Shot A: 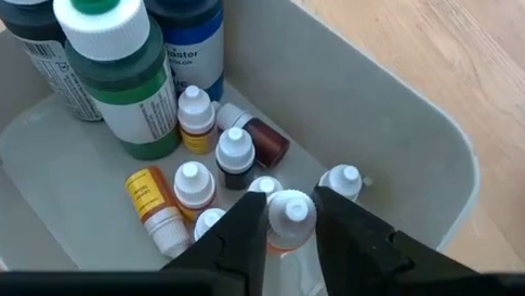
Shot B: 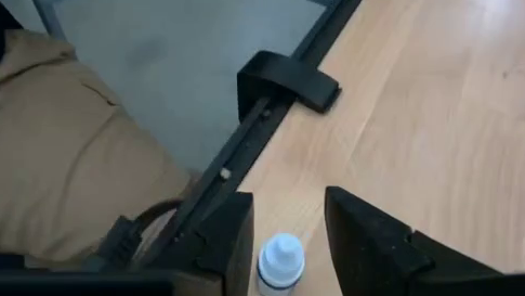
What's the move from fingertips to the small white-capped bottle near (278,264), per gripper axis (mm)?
left 3, down 28 and forward 3
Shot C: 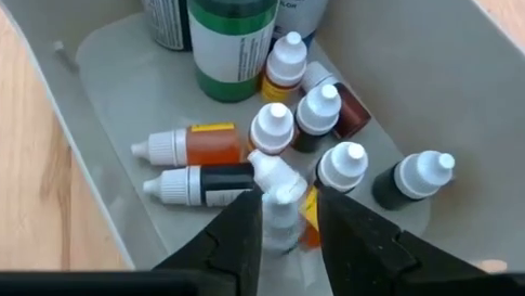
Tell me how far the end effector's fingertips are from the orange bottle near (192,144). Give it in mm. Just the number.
59
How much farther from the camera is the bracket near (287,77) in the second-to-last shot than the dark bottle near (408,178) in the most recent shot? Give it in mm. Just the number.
76
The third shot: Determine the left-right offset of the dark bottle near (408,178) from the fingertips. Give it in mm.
right 48
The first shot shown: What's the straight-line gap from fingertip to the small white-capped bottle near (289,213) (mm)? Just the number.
11
